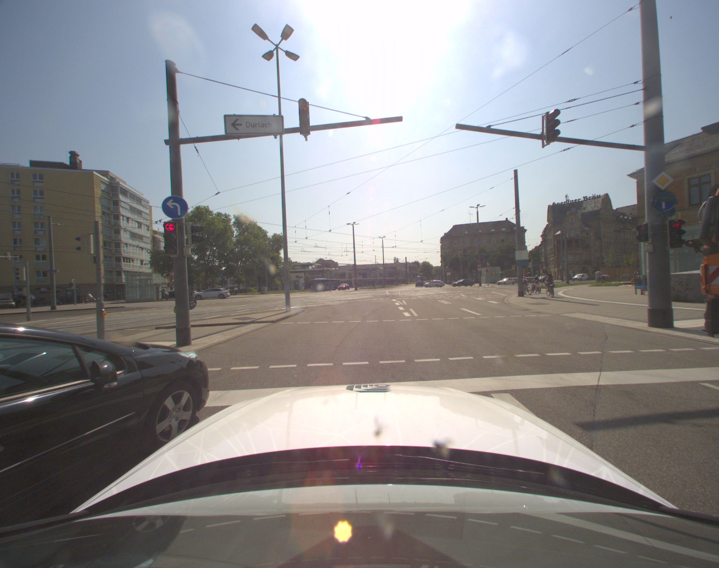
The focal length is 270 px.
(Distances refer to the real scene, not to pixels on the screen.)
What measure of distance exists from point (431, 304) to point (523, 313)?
630 cm

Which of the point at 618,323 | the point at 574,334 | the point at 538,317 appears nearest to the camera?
the point at 574,334

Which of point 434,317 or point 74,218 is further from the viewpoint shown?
point 74,218

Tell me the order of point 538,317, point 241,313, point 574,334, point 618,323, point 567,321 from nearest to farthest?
point 574,334 → point 618,323 → point 567,321 → point 538,317 → point 241,313

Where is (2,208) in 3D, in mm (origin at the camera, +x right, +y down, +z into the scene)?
(-59277, -11893, 43997)

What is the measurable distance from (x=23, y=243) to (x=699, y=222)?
74.0 m

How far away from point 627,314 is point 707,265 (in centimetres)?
830

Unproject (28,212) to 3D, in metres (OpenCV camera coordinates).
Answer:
(-56.11, -11.56, 44.90)

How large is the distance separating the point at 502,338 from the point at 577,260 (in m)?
90.4

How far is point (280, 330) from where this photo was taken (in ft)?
30.1

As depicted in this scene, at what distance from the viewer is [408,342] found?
6.92 meters

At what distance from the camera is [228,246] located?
190 feet

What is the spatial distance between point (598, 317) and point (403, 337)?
8.51m

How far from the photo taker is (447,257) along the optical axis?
262ft

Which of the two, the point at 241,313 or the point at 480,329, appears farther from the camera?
the point at 241,313

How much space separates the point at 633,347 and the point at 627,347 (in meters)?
0.13

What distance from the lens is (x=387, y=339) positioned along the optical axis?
23.8 feet

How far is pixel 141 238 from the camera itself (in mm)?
59597

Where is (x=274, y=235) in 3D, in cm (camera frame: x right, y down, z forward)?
(-2663, -1360, 7979)

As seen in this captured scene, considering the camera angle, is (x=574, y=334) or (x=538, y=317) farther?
(x=538, y=317)

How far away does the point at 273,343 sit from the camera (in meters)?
7.01

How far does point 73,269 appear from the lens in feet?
152

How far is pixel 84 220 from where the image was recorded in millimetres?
46899
